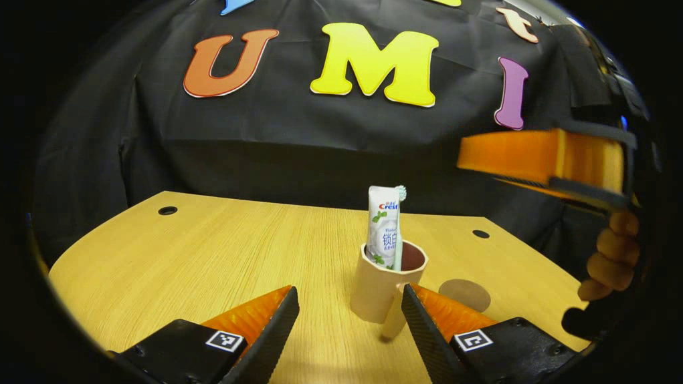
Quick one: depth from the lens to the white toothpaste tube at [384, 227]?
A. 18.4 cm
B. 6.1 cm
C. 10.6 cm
A.
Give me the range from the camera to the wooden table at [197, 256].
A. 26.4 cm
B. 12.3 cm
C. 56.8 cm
A.
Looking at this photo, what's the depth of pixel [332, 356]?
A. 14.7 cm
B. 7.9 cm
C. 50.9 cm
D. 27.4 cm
A.
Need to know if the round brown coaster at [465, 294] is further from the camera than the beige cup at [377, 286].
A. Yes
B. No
A.
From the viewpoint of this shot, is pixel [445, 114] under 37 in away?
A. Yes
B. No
A.
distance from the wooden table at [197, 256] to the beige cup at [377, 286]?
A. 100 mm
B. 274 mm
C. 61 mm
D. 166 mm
B.
